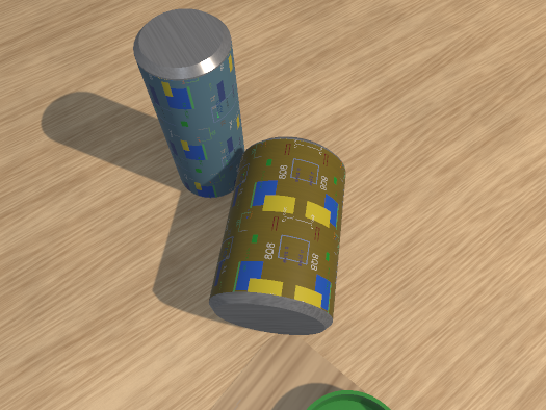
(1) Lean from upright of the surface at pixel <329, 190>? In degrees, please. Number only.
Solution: 46
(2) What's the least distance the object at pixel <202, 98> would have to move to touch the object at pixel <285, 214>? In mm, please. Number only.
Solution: 4
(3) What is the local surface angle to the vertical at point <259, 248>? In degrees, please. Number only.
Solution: 75
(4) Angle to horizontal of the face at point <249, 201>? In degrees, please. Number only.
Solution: 36
